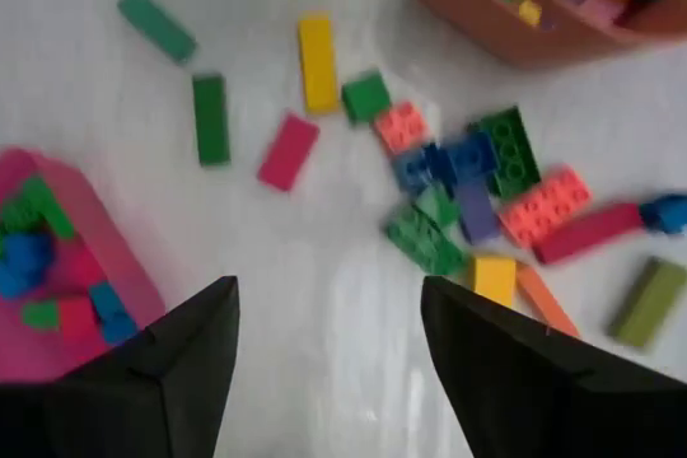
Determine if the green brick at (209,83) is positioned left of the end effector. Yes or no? yes
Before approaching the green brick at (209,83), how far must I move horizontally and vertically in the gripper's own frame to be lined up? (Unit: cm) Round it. left 7 cm; up 5 cm
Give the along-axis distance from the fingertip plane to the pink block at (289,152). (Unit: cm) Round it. ~24 cm
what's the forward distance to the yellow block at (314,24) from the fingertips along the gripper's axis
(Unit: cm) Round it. ~26 cm
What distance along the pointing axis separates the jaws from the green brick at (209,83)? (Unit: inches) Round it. ~10 in
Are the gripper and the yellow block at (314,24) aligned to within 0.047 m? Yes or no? no
